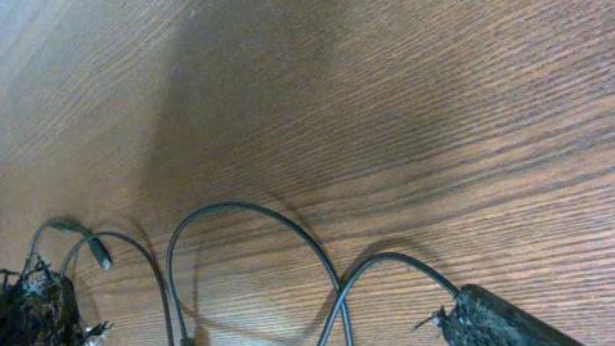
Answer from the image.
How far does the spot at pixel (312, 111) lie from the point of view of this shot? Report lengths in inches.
roughly 8.9 inches
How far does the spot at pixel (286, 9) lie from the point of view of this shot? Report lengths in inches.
roughly 9.1 inches
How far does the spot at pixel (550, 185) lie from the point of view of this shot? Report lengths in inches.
roughly 6.6 inches
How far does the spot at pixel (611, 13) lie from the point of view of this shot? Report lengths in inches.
roughly 6.0 inches
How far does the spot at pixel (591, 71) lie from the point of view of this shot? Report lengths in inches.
roughly 6.2 inches
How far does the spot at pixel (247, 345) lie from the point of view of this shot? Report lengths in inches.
roughly 10.2 inches
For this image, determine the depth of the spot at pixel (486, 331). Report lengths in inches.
roughly 3.4 inches
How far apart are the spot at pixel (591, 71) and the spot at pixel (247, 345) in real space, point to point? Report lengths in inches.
roughly 8.8 inches
